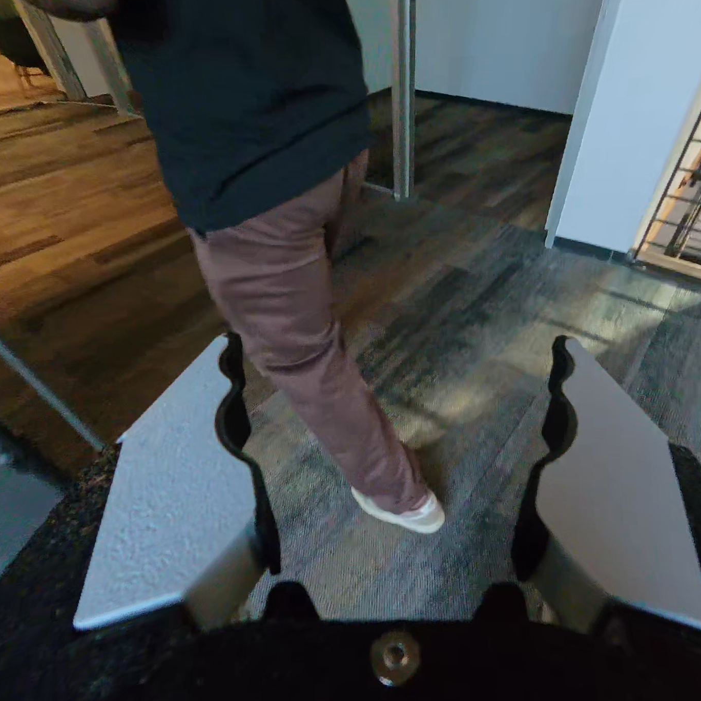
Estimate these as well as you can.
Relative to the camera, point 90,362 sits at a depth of six feet.
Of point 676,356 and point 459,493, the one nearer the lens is point 459,493.
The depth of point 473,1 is eleven feet.
